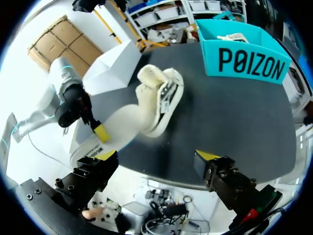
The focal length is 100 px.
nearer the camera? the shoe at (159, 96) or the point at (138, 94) shoe at (159, 96)
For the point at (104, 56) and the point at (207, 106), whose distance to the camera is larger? point at (104, 56)
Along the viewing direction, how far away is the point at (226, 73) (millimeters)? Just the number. 292
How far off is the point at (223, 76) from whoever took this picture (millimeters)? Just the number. 312
